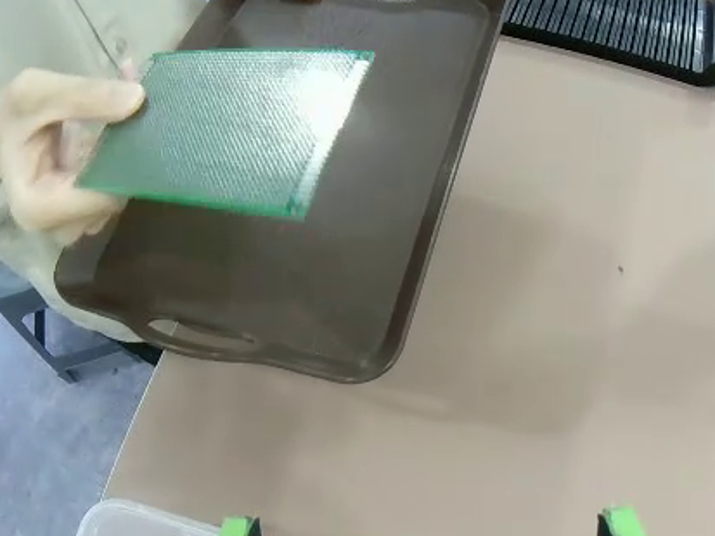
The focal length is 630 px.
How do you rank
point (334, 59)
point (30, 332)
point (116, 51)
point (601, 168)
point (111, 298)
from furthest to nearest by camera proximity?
point (30, 332)
point (601, 168)
point (116, 51)
point (111, 298)
point (334, 59)

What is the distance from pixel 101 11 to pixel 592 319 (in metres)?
0.526

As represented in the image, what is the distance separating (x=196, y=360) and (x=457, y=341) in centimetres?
25.4

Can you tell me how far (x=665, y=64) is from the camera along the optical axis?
2.219 feet

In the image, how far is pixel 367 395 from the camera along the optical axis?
55.5 cm

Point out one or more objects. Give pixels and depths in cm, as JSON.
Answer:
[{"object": "brown tray", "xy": [395, 242], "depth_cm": 43.2}]

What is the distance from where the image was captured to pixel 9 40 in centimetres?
42.5

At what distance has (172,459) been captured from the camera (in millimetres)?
551

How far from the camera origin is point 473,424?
0.527m

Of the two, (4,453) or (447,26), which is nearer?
(447,26)

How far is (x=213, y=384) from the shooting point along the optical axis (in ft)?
1.907

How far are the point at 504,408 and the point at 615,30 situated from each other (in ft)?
1.665

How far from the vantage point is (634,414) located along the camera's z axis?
1.669 ft

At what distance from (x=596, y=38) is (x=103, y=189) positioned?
0.630 metres

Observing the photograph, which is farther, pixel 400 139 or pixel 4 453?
pixel 4 453

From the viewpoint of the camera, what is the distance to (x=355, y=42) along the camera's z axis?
1.793 feet

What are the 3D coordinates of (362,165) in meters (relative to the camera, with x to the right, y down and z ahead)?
(0.003, -0.078, 0.471)

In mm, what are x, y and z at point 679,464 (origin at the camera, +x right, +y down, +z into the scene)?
(283, 171, 481)
